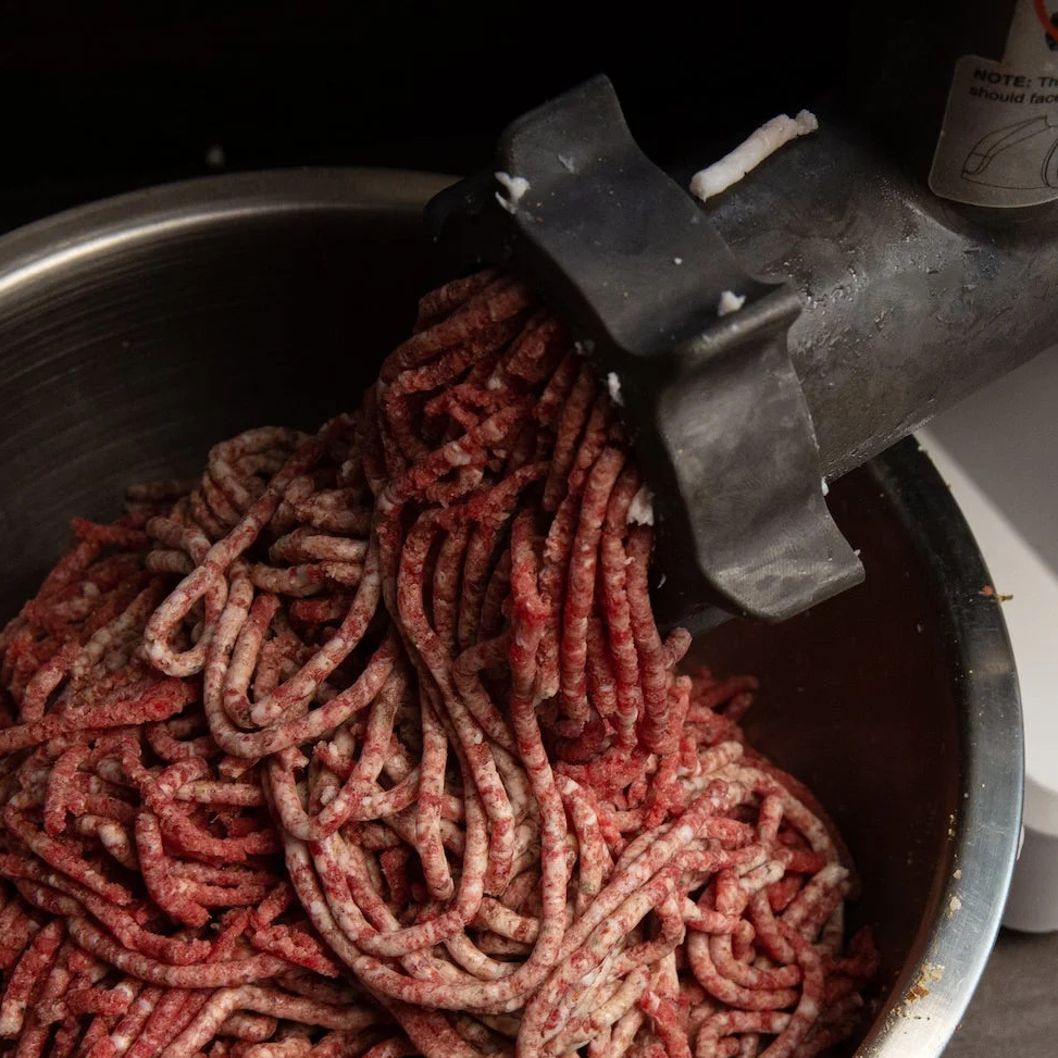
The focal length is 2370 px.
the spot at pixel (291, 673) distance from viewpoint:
44.8 cm
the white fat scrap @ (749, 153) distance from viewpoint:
38.8 cm
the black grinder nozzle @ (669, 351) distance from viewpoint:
36.0 cm
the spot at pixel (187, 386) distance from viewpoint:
52.8 cm
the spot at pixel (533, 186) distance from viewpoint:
37.4 cm
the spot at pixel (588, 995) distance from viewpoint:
44.9 cm
